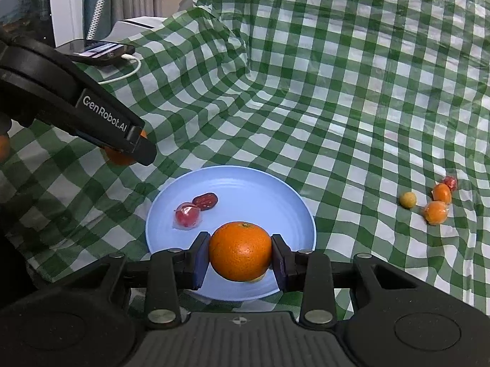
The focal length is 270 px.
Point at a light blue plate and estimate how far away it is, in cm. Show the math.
Position in the image: (252, 196)
Opposite edges: (149, 209), (307, 207)
Apparent size = √((307 - 149)² + (209 - 207)²) = 158 px
Actual size ≈ 19.7 cm
Depth = focal length · actual size / apparent size = 270 · 19.7 / 158 = 33.7 cm
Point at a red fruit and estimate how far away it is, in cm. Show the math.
Position in the image: (186, 215)
Opposite edges: (187, 202), (187, 228)
Apparent size = 228 - 202 = 26 px
Actual size ≈ 3.1 cm
Depth = focal length · actual size / apparent size = 270 · 3.1 / 26 = 32.2 cm
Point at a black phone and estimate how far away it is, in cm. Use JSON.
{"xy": [87, 52], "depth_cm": 34.2}
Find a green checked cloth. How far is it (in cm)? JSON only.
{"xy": [360, 75], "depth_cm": 55.0}
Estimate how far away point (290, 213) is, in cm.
34.1
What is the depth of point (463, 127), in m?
0.459
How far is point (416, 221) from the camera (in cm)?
35.0
